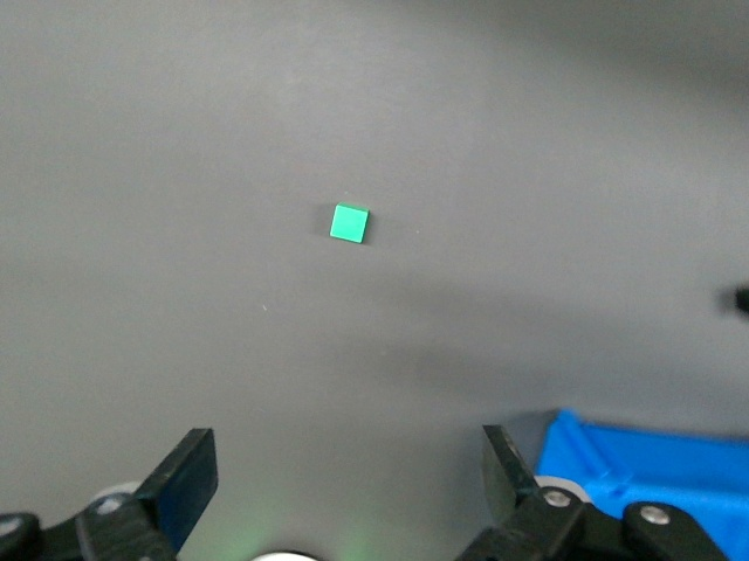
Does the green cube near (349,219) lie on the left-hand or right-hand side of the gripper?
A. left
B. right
A
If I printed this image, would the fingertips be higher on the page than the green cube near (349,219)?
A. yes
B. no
B
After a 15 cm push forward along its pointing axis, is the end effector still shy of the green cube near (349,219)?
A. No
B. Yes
B
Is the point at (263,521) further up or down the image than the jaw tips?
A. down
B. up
A
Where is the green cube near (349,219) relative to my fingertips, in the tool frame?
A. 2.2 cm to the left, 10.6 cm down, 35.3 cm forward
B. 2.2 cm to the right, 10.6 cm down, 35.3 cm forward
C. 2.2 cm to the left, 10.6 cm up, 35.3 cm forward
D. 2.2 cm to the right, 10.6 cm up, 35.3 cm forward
C
